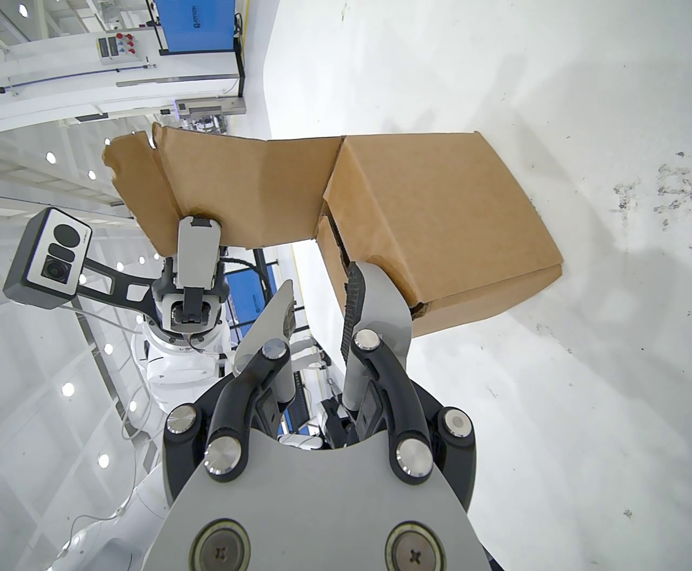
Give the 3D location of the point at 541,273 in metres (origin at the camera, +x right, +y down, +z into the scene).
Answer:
(0.092, -0.001, 0.110)

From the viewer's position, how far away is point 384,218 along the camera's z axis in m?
0.101

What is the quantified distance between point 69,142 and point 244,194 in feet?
17.860

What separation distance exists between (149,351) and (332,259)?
25.6 centimetres

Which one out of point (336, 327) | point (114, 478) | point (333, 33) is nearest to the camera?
point (333, 33)

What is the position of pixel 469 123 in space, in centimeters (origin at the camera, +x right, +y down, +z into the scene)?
(8.0, -8.8, 14.6)

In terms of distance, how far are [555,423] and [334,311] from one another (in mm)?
360

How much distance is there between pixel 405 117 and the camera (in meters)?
0.195

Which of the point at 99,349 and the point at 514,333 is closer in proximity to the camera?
the point at 514,333

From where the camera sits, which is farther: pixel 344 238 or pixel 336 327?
pixel 336 327

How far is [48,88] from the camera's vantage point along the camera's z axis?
228.7 centimetres

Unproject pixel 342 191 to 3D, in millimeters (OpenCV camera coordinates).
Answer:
(5, -39, 121)

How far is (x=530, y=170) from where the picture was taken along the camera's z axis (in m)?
0.120

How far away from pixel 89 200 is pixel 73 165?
57.3 cm

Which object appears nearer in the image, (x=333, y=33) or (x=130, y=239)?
(x=333, y=33)

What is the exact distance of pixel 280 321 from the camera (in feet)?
0.351

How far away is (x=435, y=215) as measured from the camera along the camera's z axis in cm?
10.4

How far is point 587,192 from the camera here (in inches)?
3.95

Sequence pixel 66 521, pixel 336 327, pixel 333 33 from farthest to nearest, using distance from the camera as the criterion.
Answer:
pixel 66 521 → pixel 336 327 → pixel 333 33

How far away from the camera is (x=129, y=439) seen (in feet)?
12.807

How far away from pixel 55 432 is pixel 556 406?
15.695 ft

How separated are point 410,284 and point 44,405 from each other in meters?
4.642

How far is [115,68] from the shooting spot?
2476 mm
